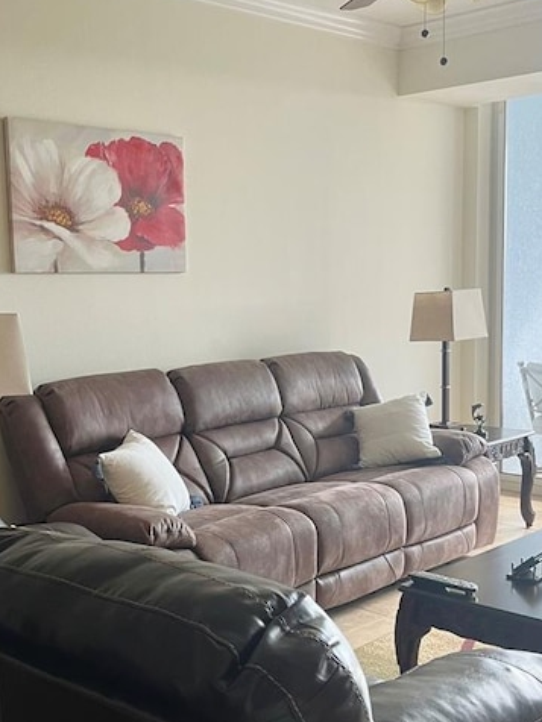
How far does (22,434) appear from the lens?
12.1ft

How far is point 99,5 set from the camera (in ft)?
14.2

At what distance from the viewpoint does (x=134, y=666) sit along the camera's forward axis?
138 cm

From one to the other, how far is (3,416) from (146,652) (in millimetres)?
2518

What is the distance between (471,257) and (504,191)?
1.46ft

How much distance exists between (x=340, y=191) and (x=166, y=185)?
1273 mm

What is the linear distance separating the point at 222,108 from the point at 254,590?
3.79 metres

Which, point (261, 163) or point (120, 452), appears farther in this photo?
point (261, 163)

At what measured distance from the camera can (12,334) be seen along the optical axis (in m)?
3.22

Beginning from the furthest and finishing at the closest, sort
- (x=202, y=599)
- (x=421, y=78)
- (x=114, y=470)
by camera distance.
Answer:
(x=421, y=78) → (x=114, y=470) → (x=202, y=599)

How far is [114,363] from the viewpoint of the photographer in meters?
4.41

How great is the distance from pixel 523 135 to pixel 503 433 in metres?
1.94

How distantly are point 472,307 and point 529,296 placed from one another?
100 cm

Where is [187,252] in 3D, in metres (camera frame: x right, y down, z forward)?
(-0.39, -0.51, 4.67)

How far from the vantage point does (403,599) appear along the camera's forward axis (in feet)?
9.45

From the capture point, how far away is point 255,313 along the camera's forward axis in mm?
5033

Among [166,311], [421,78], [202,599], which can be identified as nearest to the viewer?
[202,599]

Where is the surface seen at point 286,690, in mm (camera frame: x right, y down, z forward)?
(20, 437, 1280)

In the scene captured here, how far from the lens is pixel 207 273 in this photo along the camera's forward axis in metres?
4.78

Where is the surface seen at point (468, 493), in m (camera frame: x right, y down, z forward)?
(0.91, 0.61, 4.49)

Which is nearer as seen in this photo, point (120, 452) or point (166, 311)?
point (120, 452)

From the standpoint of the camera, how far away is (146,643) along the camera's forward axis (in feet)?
4.49

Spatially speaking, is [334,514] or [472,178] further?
[472,178]
